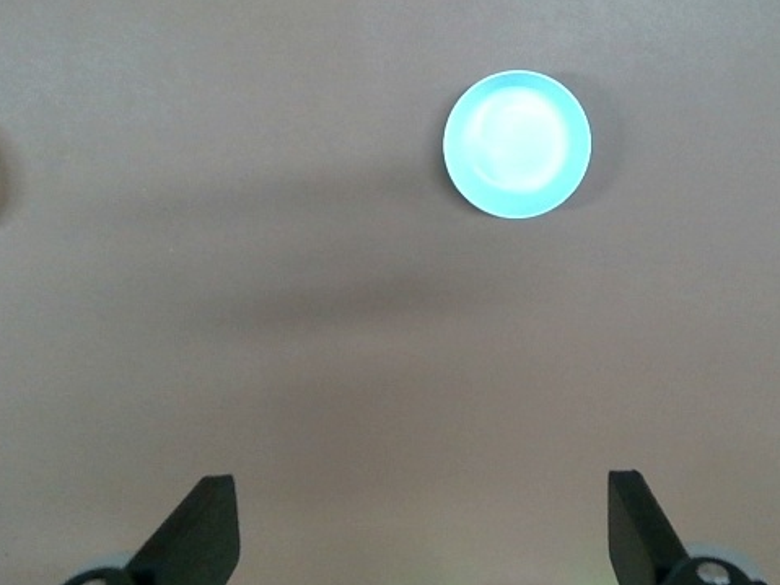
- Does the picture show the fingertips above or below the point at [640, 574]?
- Above.
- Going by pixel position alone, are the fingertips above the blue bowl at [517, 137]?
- No.
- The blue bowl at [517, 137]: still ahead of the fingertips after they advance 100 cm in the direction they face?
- No.
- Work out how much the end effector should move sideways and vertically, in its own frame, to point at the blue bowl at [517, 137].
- 6.0 cm right / 11.5 cm up.
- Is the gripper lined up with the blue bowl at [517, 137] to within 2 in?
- No.
